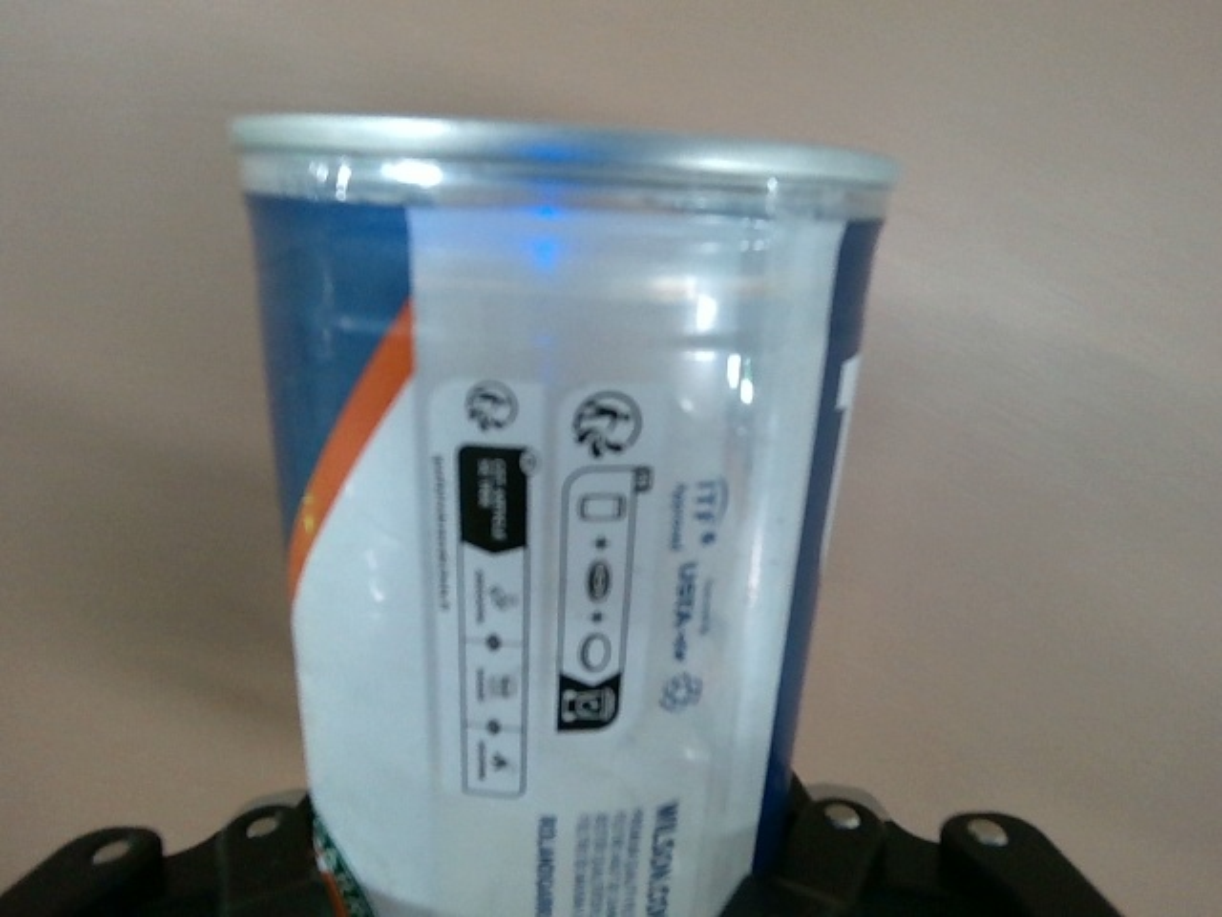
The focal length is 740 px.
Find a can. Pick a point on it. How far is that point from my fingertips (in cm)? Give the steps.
Where the fingertips would meet: at (566, 730), depth: about 16.4 cm
Can: at (562, 348), depth: about 7.2 cm
Ahead = object depth - fingertip depth = 7.2 - 16.4 = -9.2 cm
Right of the fingertips: about 0.6 cm
Down from the fingertips: about -7.1 cm
Straight-line distance = sqrt(ahead^2 + right^2 + down^2) = sqrt((-9.2)^2 + 0.6^2 + (-7.1)^2) = 11.6 cm
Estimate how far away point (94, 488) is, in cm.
27.9
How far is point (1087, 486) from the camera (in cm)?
22.6
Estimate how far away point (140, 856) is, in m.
0.100
